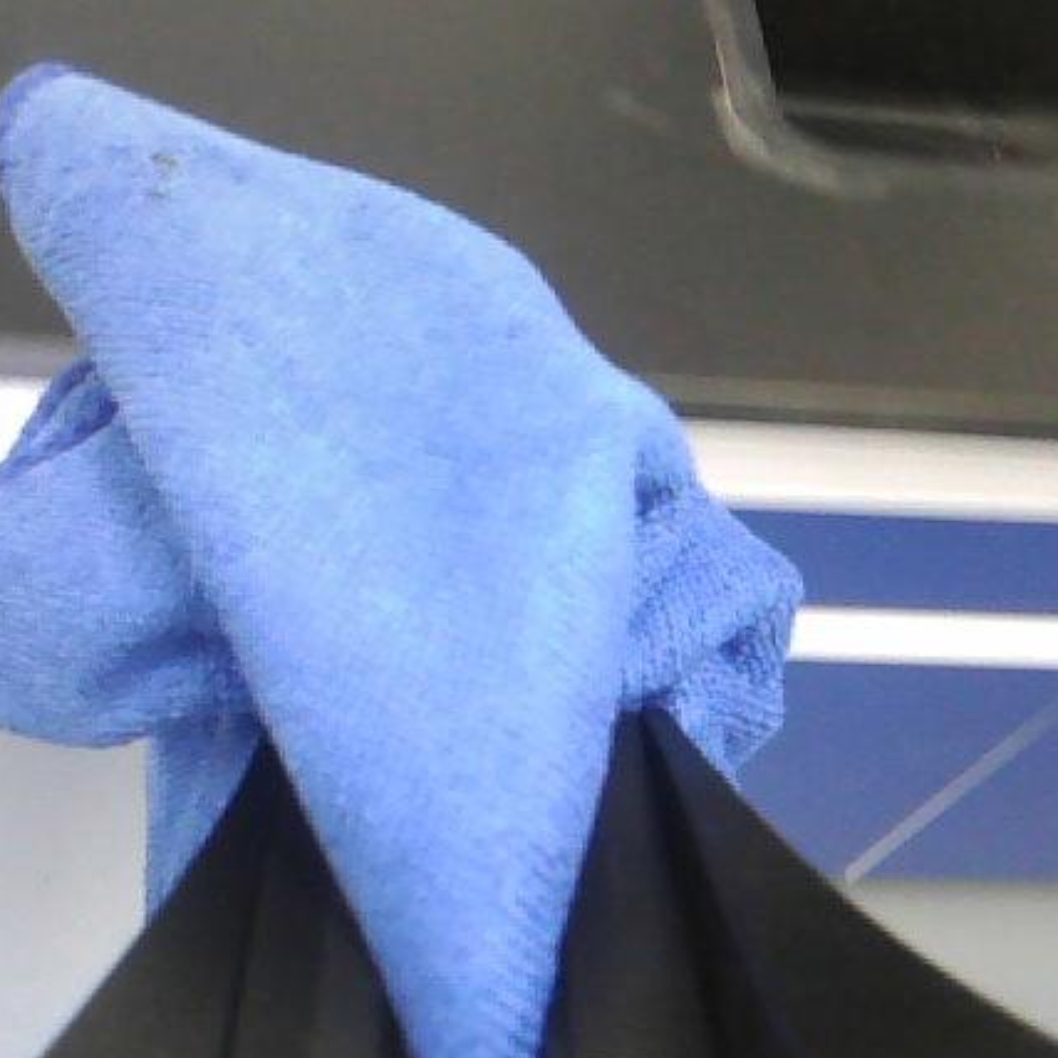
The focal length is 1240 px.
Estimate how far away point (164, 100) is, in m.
0.499
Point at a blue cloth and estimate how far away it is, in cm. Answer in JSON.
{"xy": [372, 590], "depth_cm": 10.2}
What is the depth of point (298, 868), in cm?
9.2
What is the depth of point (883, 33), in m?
0.936
